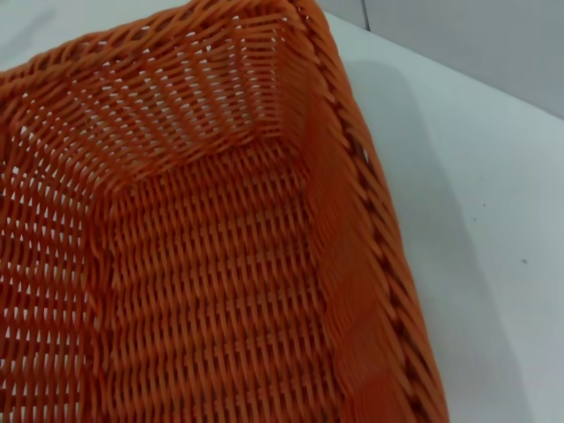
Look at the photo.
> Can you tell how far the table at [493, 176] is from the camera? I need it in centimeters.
approximately 28.7 cm
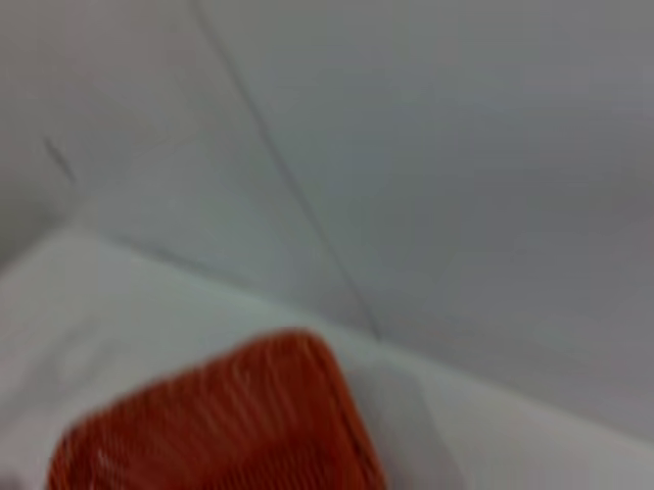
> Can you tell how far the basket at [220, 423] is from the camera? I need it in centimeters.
approximately 44.8 cm
